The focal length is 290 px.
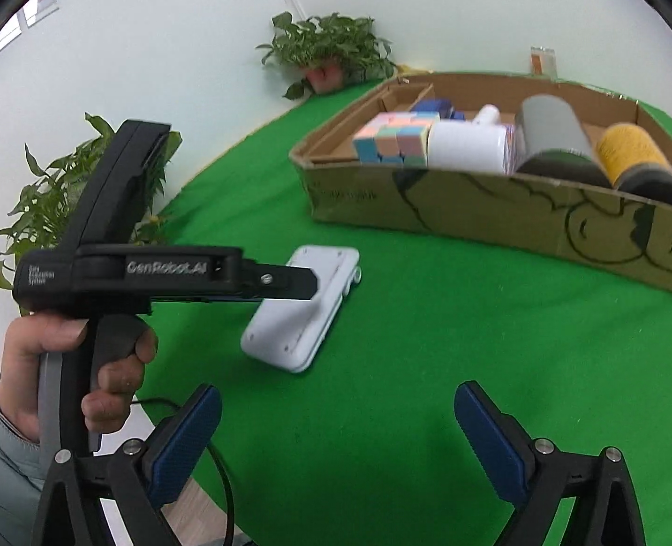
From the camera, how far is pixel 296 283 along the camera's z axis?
0.560 ft

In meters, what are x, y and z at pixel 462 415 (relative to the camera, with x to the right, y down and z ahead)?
(0.052, 0.058, 0.100)

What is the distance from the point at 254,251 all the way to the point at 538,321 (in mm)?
290

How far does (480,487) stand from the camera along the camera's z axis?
0.354ft

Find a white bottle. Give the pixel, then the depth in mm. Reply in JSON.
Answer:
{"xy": [468, 146], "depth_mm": 173}

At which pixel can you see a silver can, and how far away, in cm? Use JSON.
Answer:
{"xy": [555, 132], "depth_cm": 15.0}

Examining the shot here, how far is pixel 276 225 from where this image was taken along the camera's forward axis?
13.67 inches

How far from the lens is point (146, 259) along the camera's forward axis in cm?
10.3

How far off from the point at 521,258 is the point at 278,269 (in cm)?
18.1

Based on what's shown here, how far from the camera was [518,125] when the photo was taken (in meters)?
0.21

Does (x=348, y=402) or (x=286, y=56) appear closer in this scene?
(x=348, y=402)

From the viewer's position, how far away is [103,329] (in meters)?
0.12

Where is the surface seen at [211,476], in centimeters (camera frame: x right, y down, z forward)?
(-9.4, 14.8, 16.0)

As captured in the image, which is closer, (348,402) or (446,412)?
(446,412)

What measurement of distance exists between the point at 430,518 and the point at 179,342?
27.9 cm

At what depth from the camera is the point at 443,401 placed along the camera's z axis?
150 millimetres

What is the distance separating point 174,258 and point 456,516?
189mm

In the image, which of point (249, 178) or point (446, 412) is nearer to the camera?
point (446, 412)

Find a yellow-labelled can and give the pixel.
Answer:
[630, 151]

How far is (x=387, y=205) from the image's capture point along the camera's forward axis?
0.813ft
